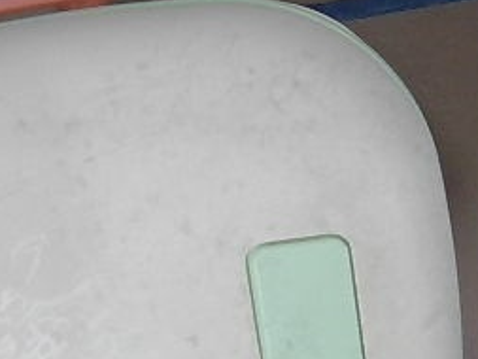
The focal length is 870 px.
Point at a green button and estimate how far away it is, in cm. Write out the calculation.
Position in the image: (301, 278)
Edges: (257, 330), (358, 317)
Apparent size = √((358 − 257)² + (330 − 317)²) = 102 px
Actual size ≈ 2.6 cm
Distance from the camera = focal length × actual size ÷ apparent size = 870 × 2.6 ÷ 102 = 22.2 cm
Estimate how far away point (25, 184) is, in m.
0.22
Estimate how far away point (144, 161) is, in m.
0.21
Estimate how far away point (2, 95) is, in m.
0.22
